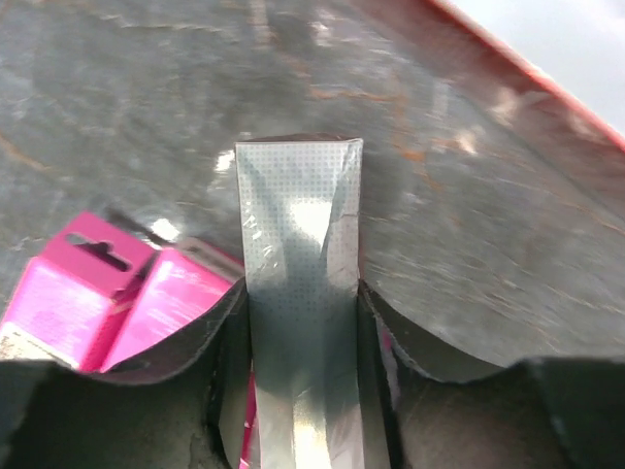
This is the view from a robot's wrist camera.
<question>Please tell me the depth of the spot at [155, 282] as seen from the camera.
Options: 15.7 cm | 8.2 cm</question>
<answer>15.7 cm</answer>
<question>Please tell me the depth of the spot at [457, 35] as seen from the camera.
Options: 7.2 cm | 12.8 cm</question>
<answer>12.8 cm</answer>
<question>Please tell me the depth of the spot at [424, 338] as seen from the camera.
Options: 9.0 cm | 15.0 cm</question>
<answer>9.0 cm</answer>
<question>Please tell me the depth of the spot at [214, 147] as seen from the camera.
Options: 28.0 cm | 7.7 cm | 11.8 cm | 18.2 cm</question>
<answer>18.2 cm</answer>
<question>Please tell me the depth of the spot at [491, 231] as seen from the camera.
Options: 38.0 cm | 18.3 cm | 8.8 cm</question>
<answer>18.3 cm</answer>
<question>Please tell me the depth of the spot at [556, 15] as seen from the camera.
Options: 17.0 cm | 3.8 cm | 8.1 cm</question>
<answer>17.0 cm</answer>
